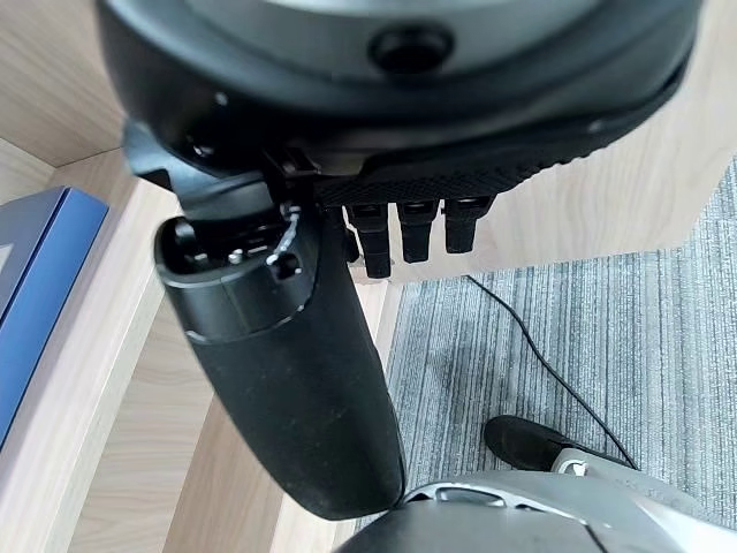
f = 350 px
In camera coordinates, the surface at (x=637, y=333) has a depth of 51.1 centimeters.
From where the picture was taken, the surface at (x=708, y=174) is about 32.9 centimeters away.
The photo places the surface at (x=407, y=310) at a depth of 68.5 centimeters.
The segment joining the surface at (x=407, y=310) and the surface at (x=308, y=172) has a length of 63.4 centimeters.
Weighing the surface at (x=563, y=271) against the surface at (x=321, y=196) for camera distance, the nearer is the surface at (x=321, y=196).
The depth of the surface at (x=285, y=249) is 6.2 centimeters.
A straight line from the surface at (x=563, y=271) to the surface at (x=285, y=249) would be 62.7 centimeters long.
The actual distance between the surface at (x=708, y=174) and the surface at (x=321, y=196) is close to 43.4 centimeters.
